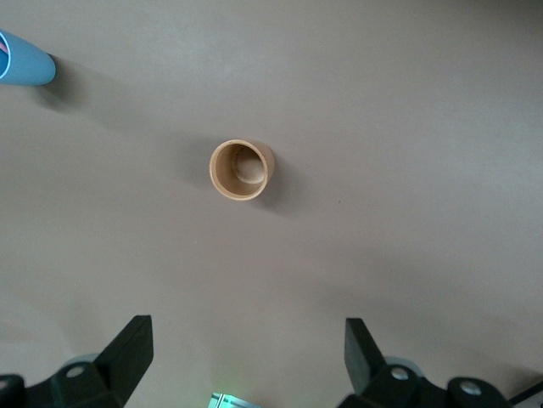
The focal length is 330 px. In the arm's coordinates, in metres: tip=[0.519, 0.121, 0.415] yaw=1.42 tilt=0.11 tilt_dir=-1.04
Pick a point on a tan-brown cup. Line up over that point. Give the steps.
Tan-brown cup: at (242, 165)
Going straight down, the gripper lands at: (284, 196)
Gap right in the picture ≈ -0.069 m
Gap up in the picture ≈ 0.054 m
Picture right, in the arm's axes = (cos(yaw), sin(yaw)) = (cos(1.42), sin(1.42)) = (0.150, 0.989)
Picture up, in the arm's axes = (-sin(yaw), cos(yaw)) = (-0.989, 0.150)
Move = gap right * picture right + gap up * picture up = -0.069 * (0.150, 0.989) + 0.054 * (-0.989, 0.150) = (-0.064, -0.060) m
Goal = tip + move = (0.519, 0.121) + (-0.064, -0.060) = (0.455, 0.061) m
Length of the move = sqrt((-0.064)^2 + (-0.060)^2) = 0.088 m
Lined up to begin with (within 0.02 m)? 0.088 >= 0.02, so no
